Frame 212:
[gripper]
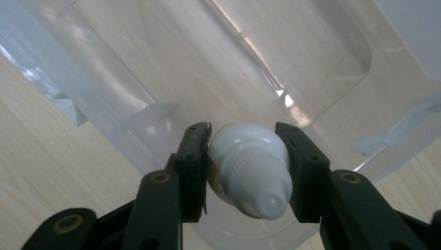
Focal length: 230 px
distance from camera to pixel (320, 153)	7.9 centimetres.
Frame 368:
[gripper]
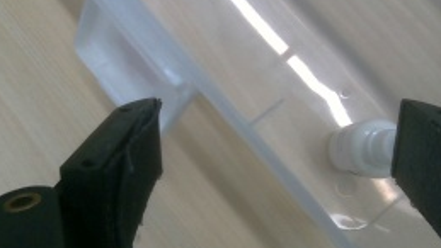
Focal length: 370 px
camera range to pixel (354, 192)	23.5 centimetres.
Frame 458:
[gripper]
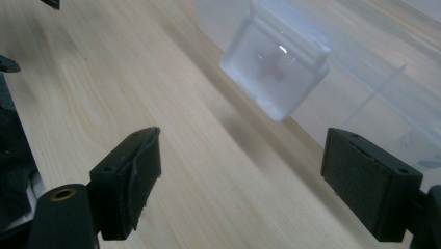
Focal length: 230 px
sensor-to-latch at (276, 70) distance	15.4 centimetres.
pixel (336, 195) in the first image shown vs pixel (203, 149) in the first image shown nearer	Pixel (336, 195) in the first image shown.
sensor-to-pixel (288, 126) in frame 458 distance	21.0 centimetres.
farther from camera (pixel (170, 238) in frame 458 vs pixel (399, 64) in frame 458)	Pixel (399, 64) in frame 458.
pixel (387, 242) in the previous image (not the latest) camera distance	23.2 centimetres.
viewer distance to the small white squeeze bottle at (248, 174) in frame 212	7.1 centimetres.
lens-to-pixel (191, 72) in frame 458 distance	24.1 centimetres.
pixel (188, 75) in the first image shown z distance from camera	20.0 centimetres.
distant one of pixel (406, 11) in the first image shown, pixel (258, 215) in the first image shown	Pixel (406, 11) in the first image shown.
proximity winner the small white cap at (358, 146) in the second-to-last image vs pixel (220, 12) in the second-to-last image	The small white cap at (358, 146) in the second-to-last image.
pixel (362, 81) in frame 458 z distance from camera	22.8 centimetres.
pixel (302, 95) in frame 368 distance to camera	24.1 centimetres.
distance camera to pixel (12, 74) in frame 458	25.1 centimetres.
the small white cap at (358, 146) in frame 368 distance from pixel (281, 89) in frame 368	7.3 centimetres.
